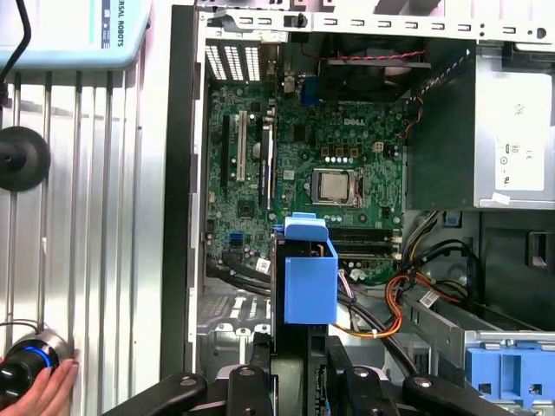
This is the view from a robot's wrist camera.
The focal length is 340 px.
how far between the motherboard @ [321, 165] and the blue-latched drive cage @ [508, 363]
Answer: roughly 27.2 centimeters
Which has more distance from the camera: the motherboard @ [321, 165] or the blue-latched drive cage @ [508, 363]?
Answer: the motherboard
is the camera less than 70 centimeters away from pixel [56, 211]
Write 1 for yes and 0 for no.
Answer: 1
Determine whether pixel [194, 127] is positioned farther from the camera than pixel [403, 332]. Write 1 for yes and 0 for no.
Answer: 0
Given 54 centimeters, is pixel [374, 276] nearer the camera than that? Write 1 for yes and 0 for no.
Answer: 1
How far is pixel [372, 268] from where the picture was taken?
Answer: roughly 42.9 centimeters
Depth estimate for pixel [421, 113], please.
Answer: roughly 39.8 centimeters
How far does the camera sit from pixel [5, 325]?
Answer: roughly 43.2 centimeters
